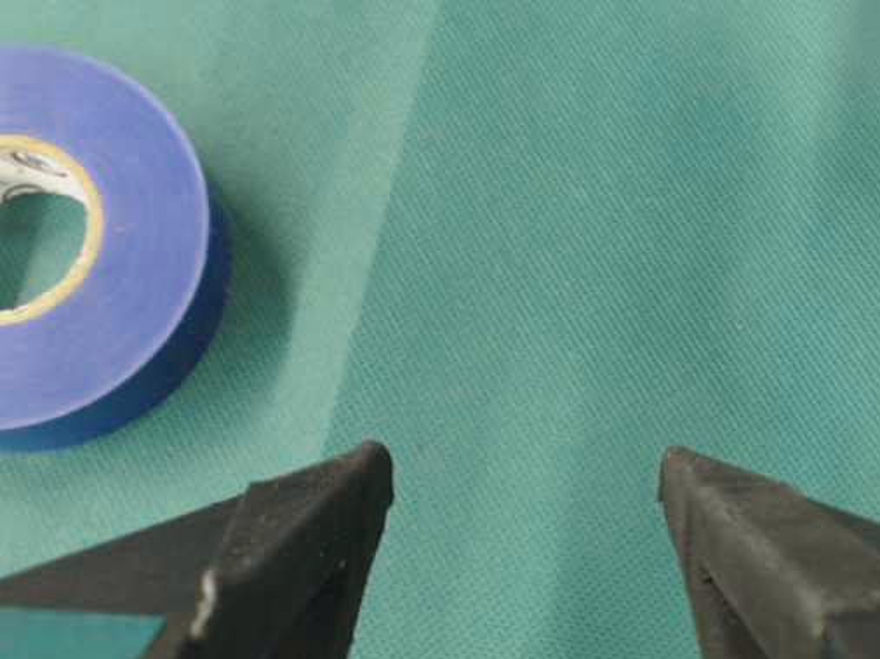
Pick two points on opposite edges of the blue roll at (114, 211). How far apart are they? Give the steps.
True size: about 6.7 cm
Opposite edges: (114, 70), (114, 426)
Apparent size = 426 - 70 = 356 px
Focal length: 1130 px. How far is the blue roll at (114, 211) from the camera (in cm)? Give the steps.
Distance = focal length * true size / apparent size = 1130 * 6.7 / 356 = 21.3 cm
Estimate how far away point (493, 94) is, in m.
0.236
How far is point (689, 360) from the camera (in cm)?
22.4
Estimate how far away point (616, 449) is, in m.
0.219
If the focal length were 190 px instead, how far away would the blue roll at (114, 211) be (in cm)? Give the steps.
Distance = focal length * true size / apparent size = 190 * 6.7 / 356 = 3.6 cm
